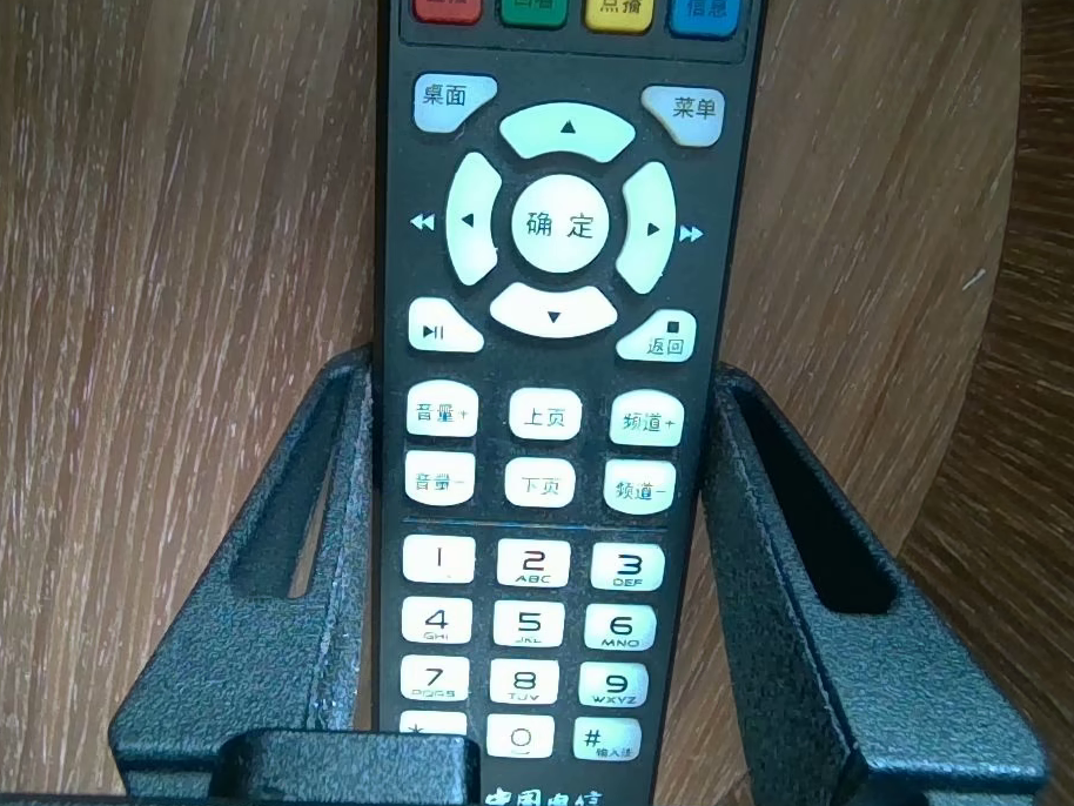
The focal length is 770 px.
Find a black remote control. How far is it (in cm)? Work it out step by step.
Pixel: (562, 226)
Edge pixels: (378, 381), (707, 388)
Apparent size = sqrt((707 - 378)**2 + (388 - 381)**2) = 329 px
True size ~ 4.7 cm
Depth = focal length * true size / apparent size = 770 * 4.7 / 329 = 11.0 cm
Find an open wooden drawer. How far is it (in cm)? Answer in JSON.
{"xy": [15, 317], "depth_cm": 12.9}
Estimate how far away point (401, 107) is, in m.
0.101
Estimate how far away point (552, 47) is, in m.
0.099
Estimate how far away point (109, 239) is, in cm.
12.7
